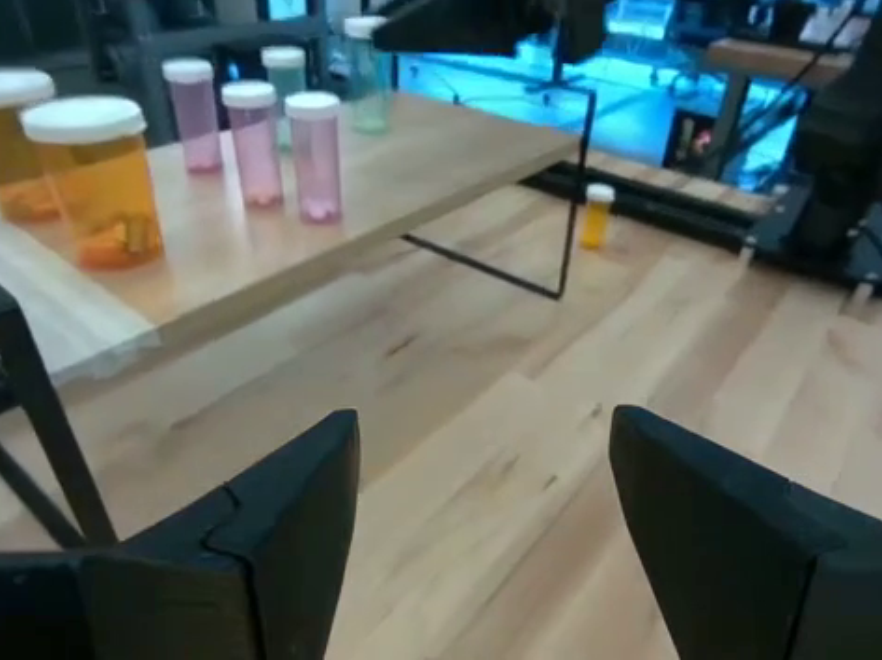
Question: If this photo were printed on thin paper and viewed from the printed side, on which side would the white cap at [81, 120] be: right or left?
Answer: left

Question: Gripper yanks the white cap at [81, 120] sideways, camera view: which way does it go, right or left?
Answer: right

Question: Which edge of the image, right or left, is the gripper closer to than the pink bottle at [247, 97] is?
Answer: right

